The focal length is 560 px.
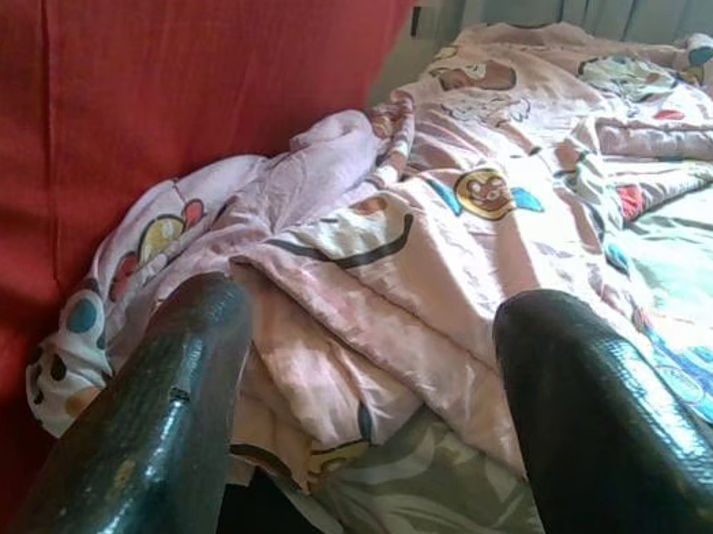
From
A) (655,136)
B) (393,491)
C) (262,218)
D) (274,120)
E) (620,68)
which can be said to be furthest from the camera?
(620,68)

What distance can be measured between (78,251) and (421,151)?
48.1 centimetres

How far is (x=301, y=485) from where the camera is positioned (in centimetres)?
42.9

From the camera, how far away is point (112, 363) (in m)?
0.45

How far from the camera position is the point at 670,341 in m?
0.50

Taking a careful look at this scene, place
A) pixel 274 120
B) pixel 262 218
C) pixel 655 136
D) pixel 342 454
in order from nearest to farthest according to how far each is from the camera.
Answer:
pixel 342 454
pixel 262 218
pixel 274 120
pixel 655 136

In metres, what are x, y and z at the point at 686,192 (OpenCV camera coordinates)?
(0.461, -0.104, 0.785)

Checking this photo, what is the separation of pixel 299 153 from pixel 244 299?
519mm

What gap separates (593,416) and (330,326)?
372mm

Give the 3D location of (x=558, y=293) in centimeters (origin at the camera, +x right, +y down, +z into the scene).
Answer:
(3.6, 0.5, 9.8)

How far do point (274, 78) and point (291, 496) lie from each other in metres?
0.45

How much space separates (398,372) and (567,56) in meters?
1.06

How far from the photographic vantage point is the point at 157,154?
20.25 inches

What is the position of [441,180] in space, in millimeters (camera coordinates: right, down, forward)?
(88, -91, 583)

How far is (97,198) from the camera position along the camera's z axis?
0.46 m

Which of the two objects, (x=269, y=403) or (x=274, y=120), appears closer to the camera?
(x=269, y=403)

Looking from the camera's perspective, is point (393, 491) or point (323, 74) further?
point (323, 74)

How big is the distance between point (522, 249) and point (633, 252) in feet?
0.70

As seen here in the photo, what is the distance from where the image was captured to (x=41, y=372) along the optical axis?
423 mm

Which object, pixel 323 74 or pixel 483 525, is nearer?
pixel 483 525

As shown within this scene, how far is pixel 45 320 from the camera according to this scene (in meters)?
0.44

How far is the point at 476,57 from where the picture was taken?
3.891ft

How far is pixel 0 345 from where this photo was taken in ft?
1.32
